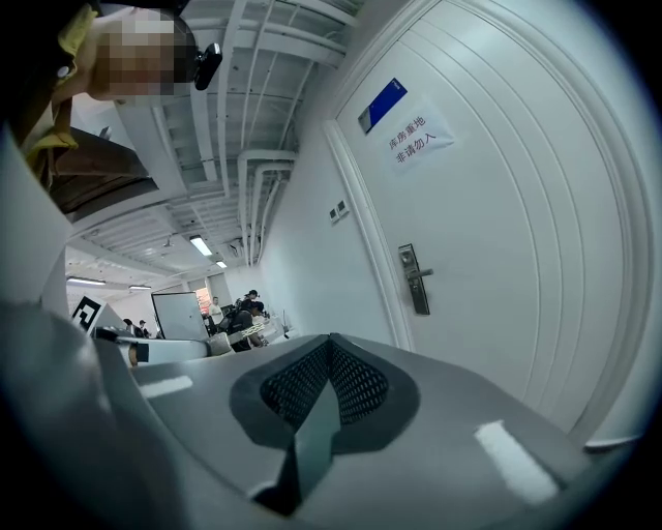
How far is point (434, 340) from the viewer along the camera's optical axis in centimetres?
61.3

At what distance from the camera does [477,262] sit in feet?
1.36

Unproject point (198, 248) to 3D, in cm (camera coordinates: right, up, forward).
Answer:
(-252.7, 25.1, 243.0)

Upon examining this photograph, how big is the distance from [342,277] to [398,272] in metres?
0.48

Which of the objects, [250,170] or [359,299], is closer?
[359,299]

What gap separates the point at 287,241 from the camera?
2.03 metres

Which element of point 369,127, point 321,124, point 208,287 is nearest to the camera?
point 369,127

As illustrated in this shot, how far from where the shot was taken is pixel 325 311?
5.087 ft

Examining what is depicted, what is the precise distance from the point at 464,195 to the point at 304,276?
1.65 m

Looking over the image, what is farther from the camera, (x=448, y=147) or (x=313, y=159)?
(x=313, y=159)

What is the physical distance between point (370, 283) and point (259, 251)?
3.43 metres

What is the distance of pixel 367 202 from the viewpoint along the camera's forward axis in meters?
0.77

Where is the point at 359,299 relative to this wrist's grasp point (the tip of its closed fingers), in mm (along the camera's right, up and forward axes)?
(195, -201, 926)

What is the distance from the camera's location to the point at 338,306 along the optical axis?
130.3 cm

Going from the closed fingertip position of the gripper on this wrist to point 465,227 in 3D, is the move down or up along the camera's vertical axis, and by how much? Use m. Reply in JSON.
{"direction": "up", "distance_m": 0.171}

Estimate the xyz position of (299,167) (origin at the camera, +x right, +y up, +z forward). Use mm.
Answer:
(-293, 867, 1284)

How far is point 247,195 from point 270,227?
3.367 feet

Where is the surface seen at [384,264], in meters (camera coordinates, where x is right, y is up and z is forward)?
(0.268, -0.011, 0.772)

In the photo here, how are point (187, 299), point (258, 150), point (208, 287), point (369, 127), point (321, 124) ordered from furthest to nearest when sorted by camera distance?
point (208, 287), point (187, 299), point (258, 150), point (321, 124), point (369, 127)

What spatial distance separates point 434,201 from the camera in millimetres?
495

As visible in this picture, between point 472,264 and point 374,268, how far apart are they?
45.8 centimetres

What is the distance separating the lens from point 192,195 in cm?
131.2

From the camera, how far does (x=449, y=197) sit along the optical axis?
0.45 meters

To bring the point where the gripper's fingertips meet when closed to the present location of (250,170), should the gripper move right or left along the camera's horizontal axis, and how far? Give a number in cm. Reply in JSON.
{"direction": "left", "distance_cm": 77.4}

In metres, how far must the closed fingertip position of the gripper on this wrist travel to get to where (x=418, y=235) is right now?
0.63

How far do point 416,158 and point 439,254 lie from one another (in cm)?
38.0

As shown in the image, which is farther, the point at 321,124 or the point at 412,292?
the point at 321,124
